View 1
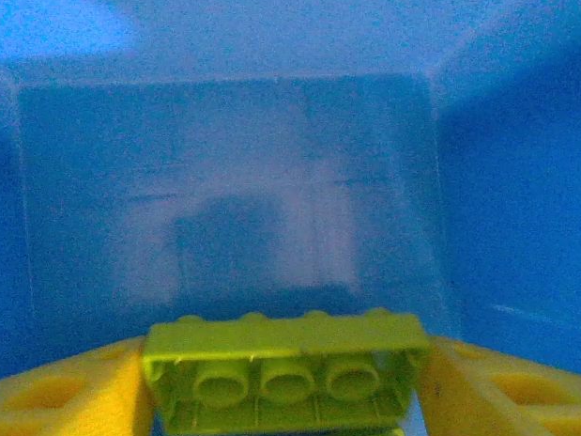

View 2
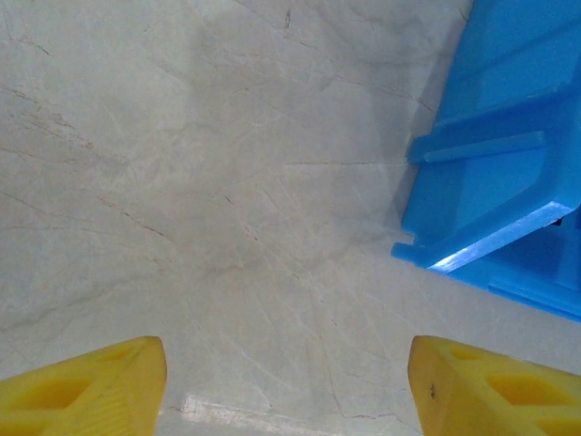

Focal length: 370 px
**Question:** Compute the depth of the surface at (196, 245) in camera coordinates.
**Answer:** 20.4 centimetres

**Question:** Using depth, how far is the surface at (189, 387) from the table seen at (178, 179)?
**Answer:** 11.8 centimetres

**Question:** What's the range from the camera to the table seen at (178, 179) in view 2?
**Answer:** 20.0 centimetres

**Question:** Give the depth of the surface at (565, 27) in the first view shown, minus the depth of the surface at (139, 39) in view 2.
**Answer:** -11.0 centimetres

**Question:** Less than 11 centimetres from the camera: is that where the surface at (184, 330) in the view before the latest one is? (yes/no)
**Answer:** yes

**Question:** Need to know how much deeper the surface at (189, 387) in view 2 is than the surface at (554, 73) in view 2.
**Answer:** 6.2 centimetres

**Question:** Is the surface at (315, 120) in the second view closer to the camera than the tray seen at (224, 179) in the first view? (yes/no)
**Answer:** no

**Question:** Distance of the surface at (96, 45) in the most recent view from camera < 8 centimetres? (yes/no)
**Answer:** no

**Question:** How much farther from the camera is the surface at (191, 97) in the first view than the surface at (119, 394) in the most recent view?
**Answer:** 4.4 centimetres

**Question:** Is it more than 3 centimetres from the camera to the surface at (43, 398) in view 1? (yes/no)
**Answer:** yes

